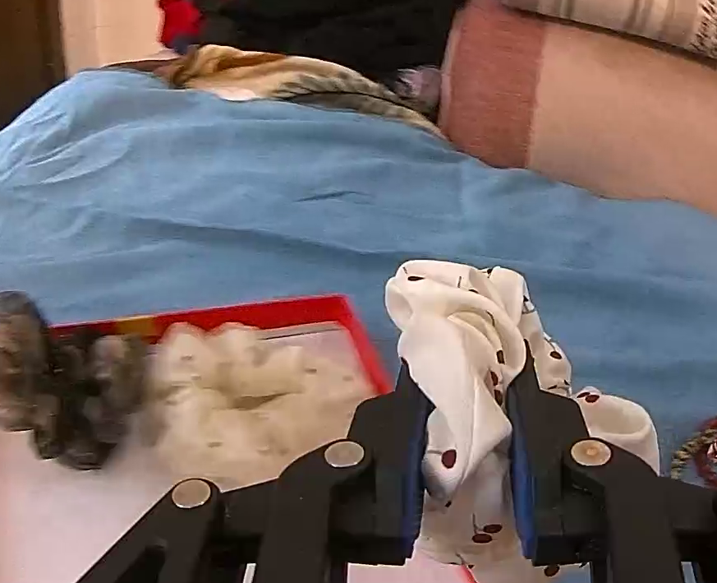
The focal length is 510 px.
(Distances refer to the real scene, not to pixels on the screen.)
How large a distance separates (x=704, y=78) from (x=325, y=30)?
470 mm

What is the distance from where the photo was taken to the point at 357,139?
0.51 meters

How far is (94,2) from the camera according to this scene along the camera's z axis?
88.0cm

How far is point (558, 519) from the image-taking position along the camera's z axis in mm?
67

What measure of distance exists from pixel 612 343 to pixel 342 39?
1.573 feet

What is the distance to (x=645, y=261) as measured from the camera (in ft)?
1.29

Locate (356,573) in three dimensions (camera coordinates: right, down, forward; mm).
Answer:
(-7, 131, 210)

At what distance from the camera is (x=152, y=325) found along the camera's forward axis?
0.938 feet

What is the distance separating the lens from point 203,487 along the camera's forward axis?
7.9 cm

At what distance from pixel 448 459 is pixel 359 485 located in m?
0.02

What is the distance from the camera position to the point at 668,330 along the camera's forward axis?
0.33 m

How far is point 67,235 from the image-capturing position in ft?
1.26

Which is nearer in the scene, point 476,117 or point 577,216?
point 577,216

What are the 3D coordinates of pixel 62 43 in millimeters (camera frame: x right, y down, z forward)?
(-678, -486, 863)

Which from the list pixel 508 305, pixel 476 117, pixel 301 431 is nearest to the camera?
pixel 508 305

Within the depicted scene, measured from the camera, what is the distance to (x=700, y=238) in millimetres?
429

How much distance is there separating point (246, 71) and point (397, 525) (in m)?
0.60

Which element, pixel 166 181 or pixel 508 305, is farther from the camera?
pixel 166 181

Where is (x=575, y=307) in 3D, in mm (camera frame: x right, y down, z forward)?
(159, 14, 349)

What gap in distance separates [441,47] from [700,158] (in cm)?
35.0

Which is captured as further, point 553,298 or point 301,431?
point 553,298

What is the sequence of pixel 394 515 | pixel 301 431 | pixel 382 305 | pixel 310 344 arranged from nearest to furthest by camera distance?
pixel 394 515 → pixel 301 431 → pixel 310 344 → pixel 382 305

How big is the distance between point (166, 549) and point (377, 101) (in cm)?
54.6
